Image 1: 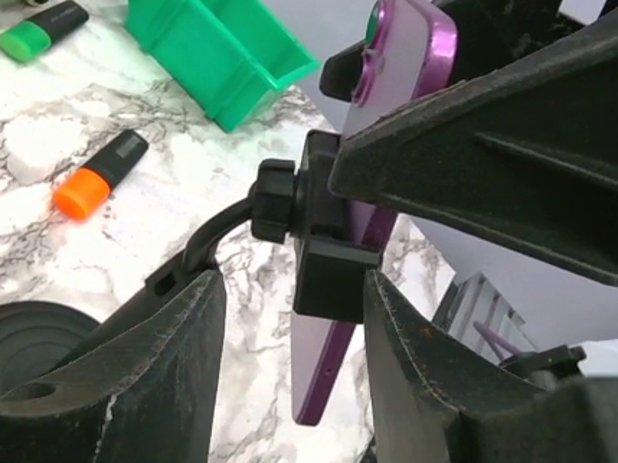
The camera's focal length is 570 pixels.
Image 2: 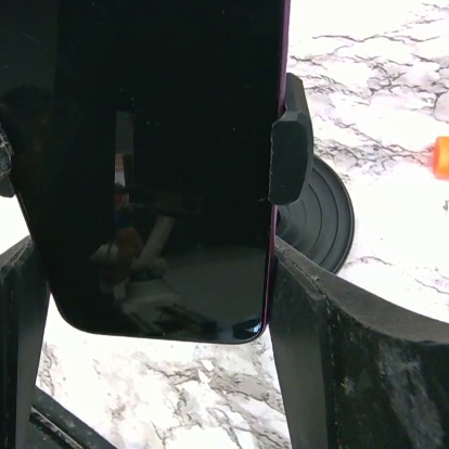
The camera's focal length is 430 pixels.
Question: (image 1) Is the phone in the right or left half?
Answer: Right

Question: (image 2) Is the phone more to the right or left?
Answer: Left

